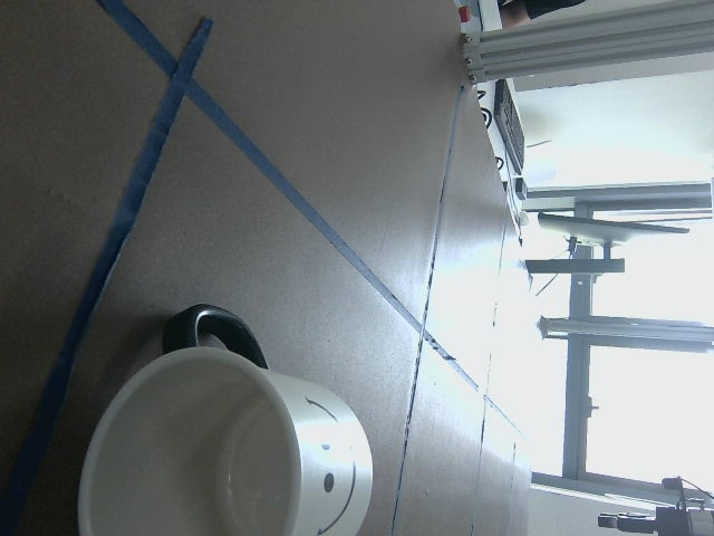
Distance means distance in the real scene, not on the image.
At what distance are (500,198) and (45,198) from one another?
0.851 meters

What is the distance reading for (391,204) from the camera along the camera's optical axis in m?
0.484

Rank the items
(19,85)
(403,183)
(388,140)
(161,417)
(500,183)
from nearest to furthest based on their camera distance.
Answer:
(19,85) → (161,417) → (388,140) → (403,183) → (500,183)

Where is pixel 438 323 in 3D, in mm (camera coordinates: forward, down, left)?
(630, 65, -100)

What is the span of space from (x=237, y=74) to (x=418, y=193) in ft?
0.992

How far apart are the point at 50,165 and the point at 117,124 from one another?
0.036m

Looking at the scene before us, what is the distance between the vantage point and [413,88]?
530 mm

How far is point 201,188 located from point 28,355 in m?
0.111

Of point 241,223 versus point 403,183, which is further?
point 403,183

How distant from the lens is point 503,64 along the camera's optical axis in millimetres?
682

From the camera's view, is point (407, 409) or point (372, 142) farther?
point (407, 409)

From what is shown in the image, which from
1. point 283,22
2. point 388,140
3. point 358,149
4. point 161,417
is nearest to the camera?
point 161,417

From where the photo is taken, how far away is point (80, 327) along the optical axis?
202mm

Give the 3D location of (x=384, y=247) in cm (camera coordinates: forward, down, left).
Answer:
(47.3, -2.1, -2.5)

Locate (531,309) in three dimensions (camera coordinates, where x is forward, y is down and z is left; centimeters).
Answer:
(133.3, 10.2, -44.9)

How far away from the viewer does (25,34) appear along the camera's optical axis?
0.179 meters

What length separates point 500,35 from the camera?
66.3 cm

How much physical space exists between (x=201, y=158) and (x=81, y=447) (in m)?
0.141

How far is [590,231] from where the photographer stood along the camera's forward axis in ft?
4.470

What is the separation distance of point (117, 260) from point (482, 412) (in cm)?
74.7

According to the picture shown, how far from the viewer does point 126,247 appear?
0.721 ft

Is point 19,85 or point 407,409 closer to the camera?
point 19,85

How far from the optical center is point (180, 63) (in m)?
0.244
